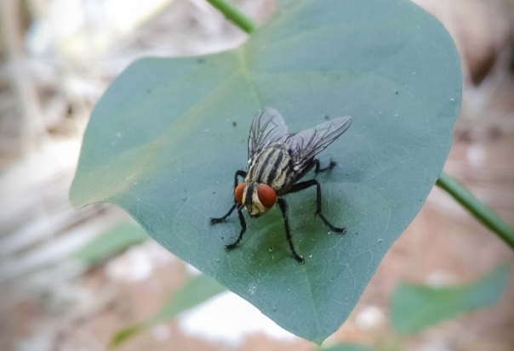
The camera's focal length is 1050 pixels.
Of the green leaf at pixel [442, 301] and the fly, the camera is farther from the green leaf.
